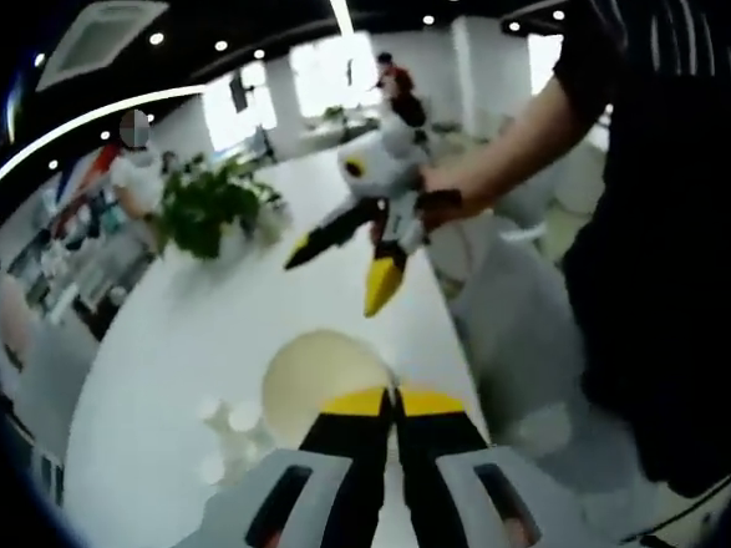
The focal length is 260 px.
Which one is more distant from the lens: point (x=497, y=86) or point (x=421, y=82)? -> point (x=421, y=82)
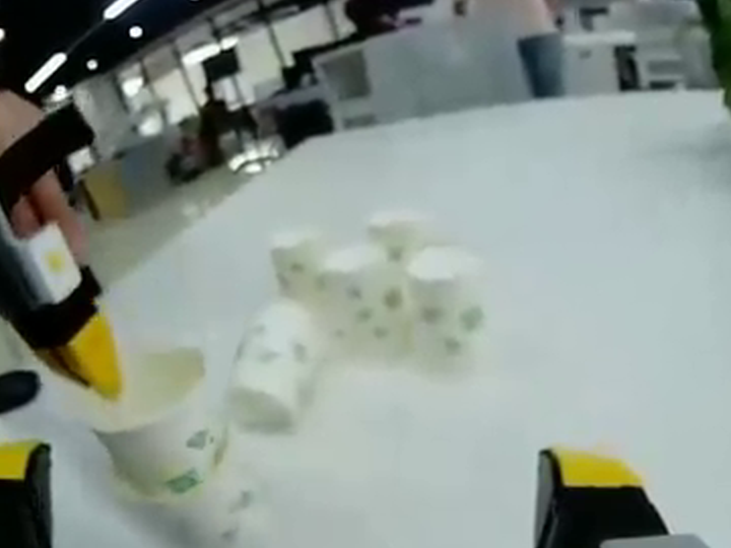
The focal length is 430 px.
Which one is more distant from the lens: point (x=37, y=61) or point (x=29, y=425)? -> point (x=37, y=61)
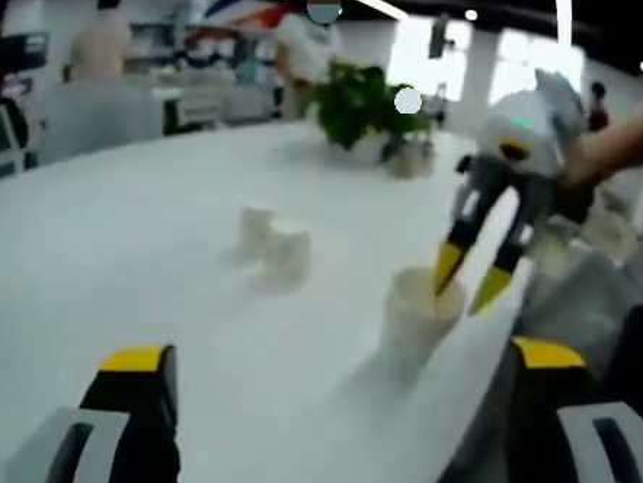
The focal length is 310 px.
Which one is more distant from the lens: point (x=175, y=40) or point (x=117, y=152)? -> point (x=175, y=40)
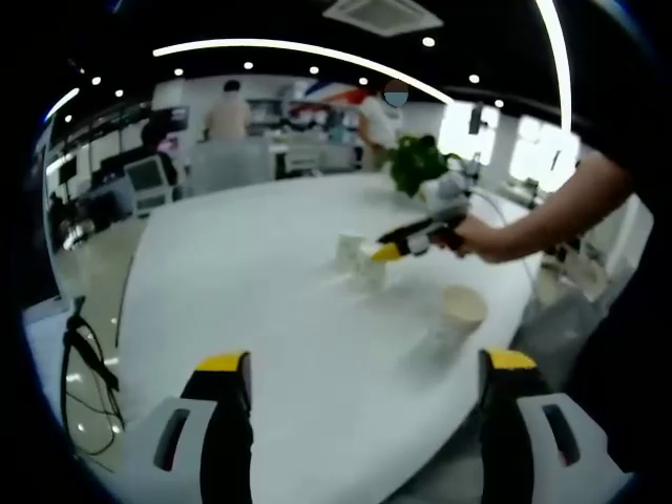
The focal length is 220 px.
Which one is more distant from the lens: point (x=256, y=390) or point (x=201, y=270)? -> point (x=201, y=270)
